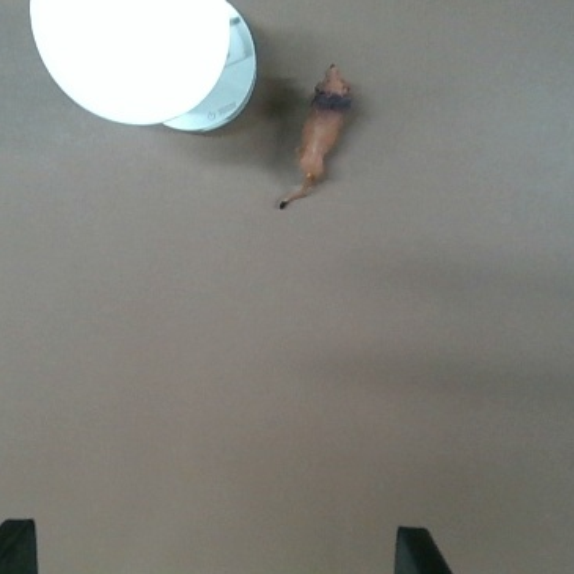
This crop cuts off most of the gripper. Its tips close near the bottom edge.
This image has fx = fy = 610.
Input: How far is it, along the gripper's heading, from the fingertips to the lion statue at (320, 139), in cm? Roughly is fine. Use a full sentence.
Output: The gripper's remaining advance to be level with the lion statue at (320, 139) is 39 cm.
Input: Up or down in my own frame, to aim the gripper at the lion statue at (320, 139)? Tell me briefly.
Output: Move the gripper up.
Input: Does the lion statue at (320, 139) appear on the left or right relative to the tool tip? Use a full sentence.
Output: To line up with the lion statue at (320, 139), the gripper must shift right.
